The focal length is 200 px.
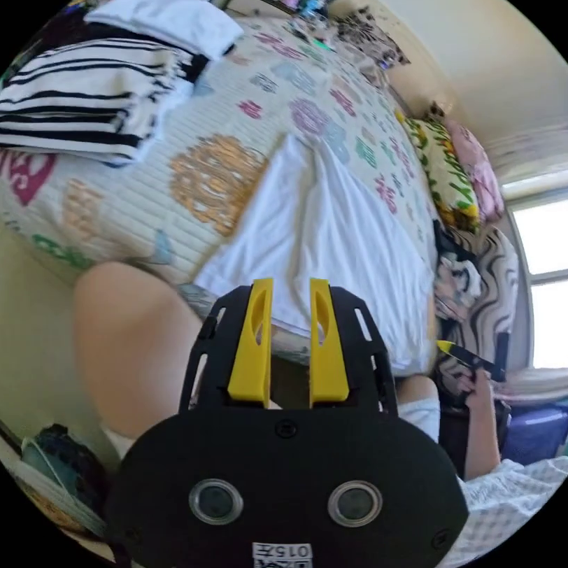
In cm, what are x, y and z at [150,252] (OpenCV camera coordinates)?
(-17.7, -4.0, 22.3)

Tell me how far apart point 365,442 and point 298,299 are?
12.04 inches

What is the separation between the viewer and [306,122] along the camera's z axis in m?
0.43

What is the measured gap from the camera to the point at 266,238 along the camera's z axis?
32.3 cm

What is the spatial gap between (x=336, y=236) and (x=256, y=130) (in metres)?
0.30

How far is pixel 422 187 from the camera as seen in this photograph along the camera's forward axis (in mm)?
1011

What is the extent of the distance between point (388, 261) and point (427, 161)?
145.4 centimetres

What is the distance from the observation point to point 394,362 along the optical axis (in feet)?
1.78

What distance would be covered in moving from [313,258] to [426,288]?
64.7 cm

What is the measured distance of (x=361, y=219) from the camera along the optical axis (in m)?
0.47

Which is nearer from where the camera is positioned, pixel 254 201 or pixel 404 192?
pixel 254 201

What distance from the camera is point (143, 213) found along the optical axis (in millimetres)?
213

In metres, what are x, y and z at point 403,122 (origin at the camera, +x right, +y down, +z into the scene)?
(1.004, -1.370, 1.122)

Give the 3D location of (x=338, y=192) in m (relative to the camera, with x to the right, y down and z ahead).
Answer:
(0.124, -0.211, 0.412)

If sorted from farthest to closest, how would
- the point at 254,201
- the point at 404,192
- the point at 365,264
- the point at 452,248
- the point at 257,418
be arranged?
the point at 452,248 → the point at 404,192 → the point at 365,264 → the point at 254,201 → the point at 257,418

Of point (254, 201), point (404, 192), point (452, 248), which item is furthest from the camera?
point (452, 248)

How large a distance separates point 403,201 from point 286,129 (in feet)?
2.01

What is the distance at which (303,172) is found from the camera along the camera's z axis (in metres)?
0.40

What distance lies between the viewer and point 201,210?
26.3 cm

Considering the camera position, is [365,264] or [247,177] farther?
[365,264]

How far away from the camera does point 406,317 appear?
1.885ft

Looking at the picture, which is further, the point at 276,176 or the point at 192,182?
the point at 276,176

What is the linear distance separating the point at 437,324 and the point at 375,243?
2.402 feet
